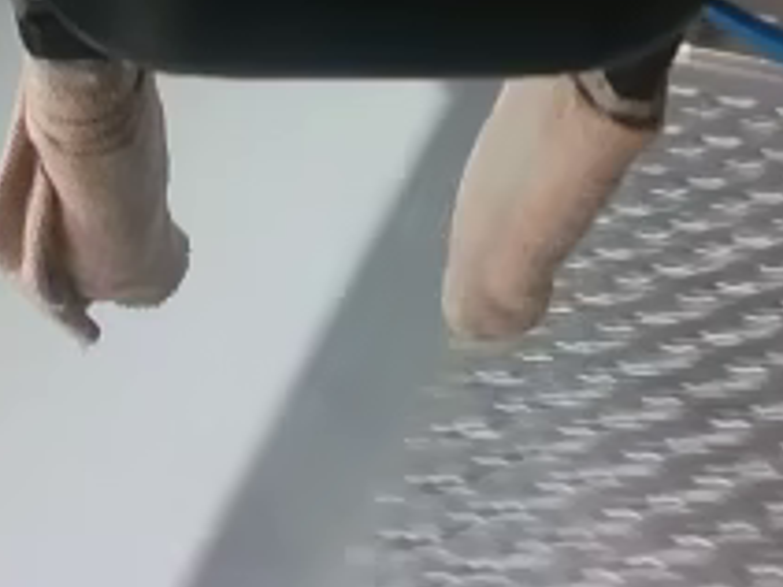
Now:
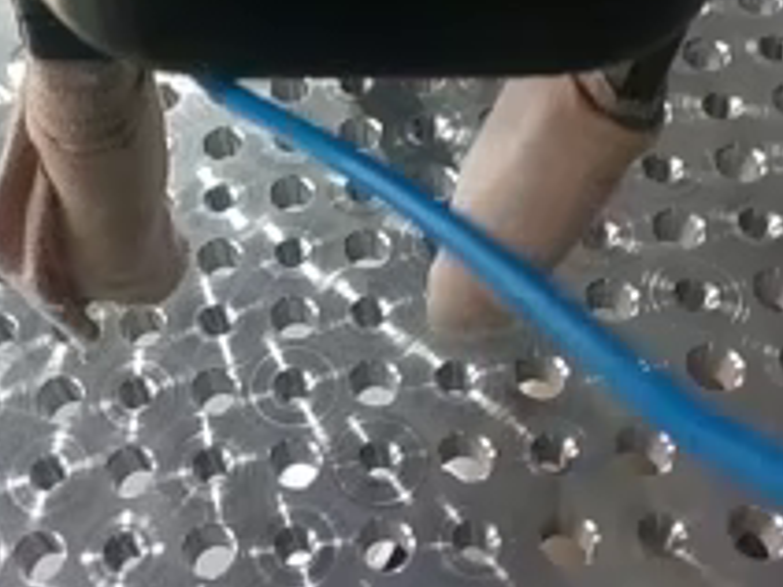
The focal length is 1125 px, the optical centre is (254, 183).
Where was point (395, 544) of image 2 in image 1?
out of view
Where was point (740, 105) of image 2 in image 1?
out of view
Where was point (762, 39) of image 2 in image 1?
out of view
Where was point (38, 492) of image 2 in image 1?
out of view
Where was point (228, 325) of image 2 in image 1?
out of view
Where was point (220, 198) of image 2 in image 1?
out of view
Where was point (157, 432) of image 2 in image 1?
out of view
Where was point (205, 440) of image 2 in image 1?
out of view
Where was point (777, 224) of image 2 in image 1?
out of view
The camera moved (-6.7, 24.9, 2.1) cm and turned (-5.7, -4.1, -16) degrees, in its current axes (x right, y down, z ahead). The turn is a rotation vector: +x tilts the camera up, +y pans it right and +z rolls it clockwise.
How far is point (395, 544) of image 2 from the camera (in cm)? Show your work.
Same point in image 1: out of view, so can't triangulate
Depth ~ 18.0 cm
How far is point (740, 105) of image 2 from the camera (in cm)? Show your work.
Same point in image 1: out of view, so can't triangulate
Depth ~ 22.3 cm
